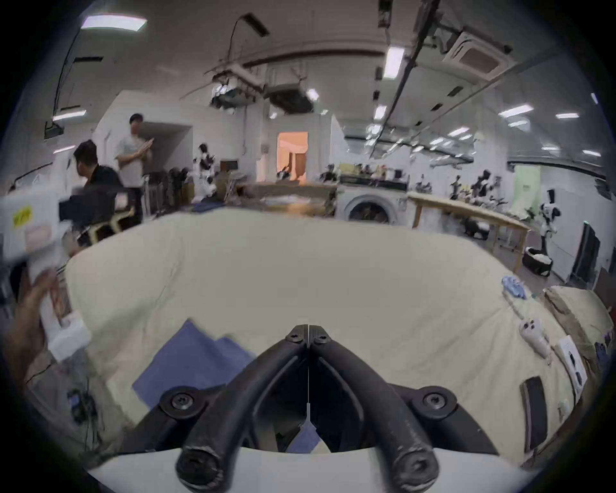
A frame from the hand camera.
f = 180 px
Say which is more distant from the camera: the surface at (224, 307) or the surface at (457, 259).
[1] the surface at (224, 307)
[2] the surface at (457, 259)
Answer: [2]
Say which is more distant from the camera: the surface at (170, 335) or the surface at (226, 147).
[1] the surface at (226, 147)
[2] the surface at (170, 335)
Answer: [1]
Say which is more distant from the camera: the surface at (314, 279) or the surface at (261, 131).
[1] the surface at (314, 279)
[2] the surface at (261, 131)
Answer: [2]
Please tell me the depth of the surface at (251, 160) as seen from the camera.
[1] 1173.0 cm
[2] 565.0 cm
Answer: [2]
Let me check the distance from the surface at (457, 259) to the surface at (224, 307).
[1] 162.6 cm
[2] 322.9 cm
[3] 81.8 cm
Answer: [3]
